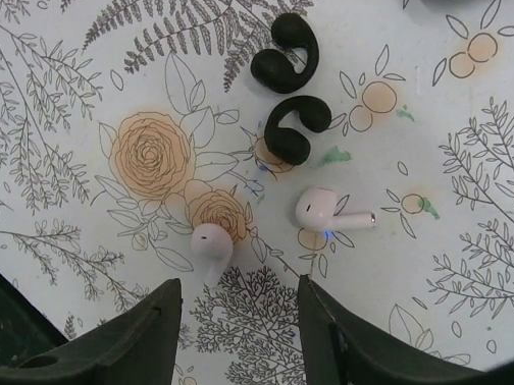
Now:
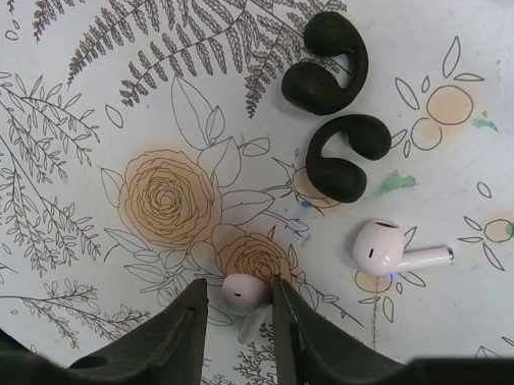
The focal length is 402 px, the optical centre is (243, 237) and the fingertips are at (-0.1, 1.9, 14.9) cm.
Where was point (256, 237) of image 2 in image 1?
[220, 193]
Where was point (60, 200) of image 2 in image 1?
[61, 147]
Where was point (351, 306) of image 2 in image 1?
[292, 260]
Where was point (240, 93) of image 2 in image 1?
[219, 71]
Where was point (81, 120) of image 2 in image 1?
[88, 81]
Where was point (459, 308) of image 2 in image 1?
[379, 268]
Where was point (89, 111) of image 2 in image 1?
[96, 74]
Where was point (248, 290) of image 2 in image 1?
[211, 239]
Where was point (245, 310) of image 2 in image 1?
[206, 258]
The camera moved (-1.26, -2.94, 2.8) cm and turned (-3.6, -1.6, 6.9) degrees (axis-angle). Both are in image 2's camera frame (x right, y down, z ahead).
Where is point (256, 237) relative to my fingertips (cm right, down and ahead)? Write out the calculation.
Match in image 1: (220, 193)
Lens distortion: small
With the camera's turn undone = (220, 193) rotated by (3.6, 1.6, -6.9) degrees = (224, 170)
Shift in y = 170 − 237 = -67 px
Pixels from centre = 170 − 237 = -67 px
Depth = (focal length × move down − pixels from centre × move ahead) ÷ shift = (402 × (-2.94) − (-67) × 2.8) ÷ (-67) = (-1181.88 − (-187.6)) ÷ (-67) = -994.28 ÷ (-67) = 14.8 cm
Right of the camera = (x − centre x) × depth ÷ focal length = (256 − 243) × 14.8 ÷ 402 = 0.5 cm
Down from the camera = (y − centre y) × depth ÷ focal length = (237 − 237) × 14.8 ÷ 402 = 0.0 cm
Offset = (right, down, depth) − fingertips = (0.5, 0.0, 14.8) − (-0.1, 1.9, 14.9) = (0.6, -1.9, -0.1) cm
Would the fingertips close on that exact spot? maybe
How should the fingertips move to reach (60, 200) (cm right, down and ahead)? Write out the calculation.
Match in image 1: (61, 147)
Lens distortion: small
With the camera's turn undone = (61, 147) rotated by (3.6, 1.6, -6.9) degrees = (61, 144)
Shift in y = 144 − 200 = -56 px
Pixels from centre = 144 − 237 = -93 px
Depth = (focal length × move down − pixels from centre × move ahead) ÷ shift = (402 × (-2.94) − (-93) × 2.8) ÷ (-56) = (-1181.88 − (-260.4)) ÷ (-56) = -921.48 ÷ (-56) = 16.5 cm
Right of the camera = (x − centre x) × depth ÷ focal length = (60 − 243) × 16.5 ÷ 402 = -7.5 cm
Down from the camera = (y − centre y) × depth ÷ focal length = (200 − 237) × 16.5 ÷ 402 = -1.5 cm
Offset = (right, down, depth) − fingertips = (-7.5, -1.5, 16.5) − (-0.1, 1.9, 14.9) = (-7.4, -3.4, 1.6) cm
Would the fingertips close on that exact spot? no
